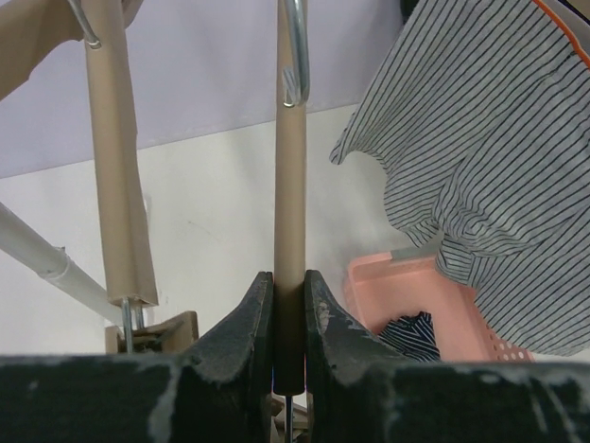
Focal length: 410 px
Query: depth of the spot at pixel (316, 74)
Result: approx. 65.4cm
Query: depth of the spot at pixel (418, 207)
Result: approx. 42.8cm
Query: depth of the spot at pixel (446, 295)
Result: approx. 62.0cm
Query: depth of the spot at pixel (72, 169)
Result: approx. 63.5cm
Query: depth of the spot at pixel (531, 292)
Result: approx. 34.9cm
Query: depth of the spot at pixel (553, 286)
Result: approx. 32.6cm
